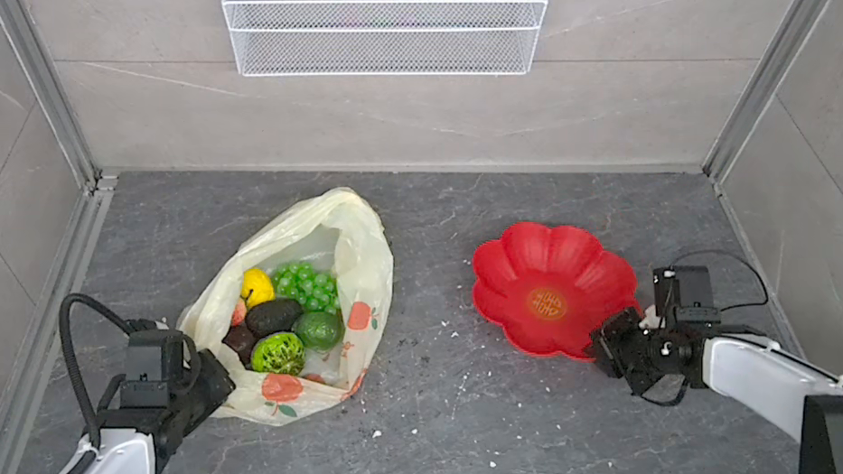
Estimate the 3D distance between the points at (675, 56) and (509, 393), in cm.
61.8
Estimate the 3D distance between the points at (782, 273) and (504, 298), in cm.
49.3
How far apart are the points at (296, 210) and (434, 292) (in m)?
0.27
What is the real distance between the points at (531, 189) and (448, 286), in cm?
27.6
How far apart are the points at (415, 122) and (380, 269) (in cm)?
33.8
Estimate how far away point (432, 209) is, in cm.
118.1
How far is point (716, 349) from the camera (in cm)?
65.7
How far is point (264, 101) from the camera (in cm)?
115.5
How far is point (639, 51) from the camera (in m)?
1.08
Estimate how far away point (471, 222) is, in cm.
115.9
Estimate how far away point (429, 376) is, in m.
0.97
